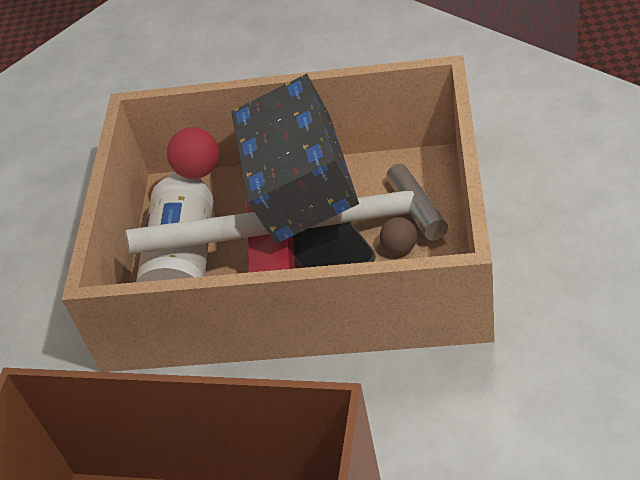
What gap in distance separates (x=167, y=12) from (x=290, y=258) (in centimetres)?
57.3

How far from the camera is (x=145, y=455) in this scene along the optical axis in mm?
885

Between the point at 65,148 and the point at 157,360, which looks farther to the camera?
the point at 65,148

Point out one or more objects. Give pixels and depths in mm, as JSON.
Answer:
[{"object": "hammer", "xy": [253, 226], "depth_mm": 1014}, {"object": "box", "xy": [292, 159], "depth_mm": 974}]

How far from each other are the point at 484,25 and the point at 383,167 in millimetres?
744

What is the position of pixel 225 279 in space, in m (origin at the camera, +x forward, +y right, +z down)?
(0.914, -0.087, 0.037)

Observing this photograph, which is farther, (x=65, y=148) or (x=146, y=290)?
(x=65, y=148)

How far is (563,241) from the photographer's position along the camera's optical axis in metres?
1.041

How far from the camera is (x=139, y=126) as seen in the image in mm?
1145

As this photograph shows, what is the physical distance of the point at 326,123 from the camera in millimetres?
1030

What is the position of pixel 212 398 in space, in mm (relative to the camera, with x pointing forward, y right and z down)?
(793, -86, 127)

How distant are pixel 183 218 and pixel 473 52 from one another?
0.463 meters

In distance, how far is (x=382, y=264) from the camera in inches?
35.36

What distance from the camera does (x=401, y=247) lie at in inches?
40.68

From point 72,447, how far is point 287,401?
0.237 meters

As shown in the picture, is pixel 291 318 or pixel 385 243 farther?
pixel 385 243

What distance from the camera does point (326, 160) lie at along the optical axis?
0.948 m

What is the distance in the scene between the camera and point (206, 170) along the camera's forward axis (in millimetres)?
1068
